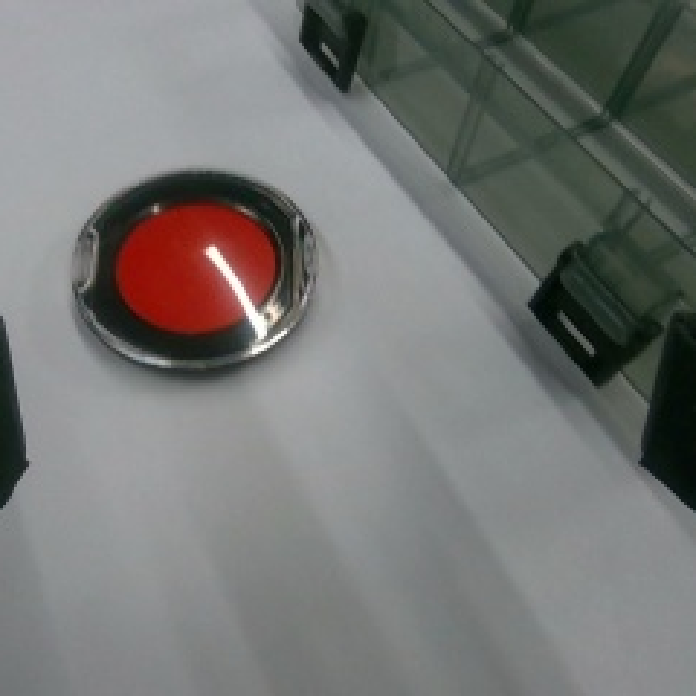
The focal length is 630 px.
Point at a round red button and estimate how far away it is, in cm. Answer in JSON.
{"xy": [195, 259], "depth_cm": 16.0}
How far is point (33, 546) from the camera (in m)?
0.131
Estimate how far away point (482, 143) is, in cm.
16.3
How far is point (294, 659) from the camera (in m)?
0.121
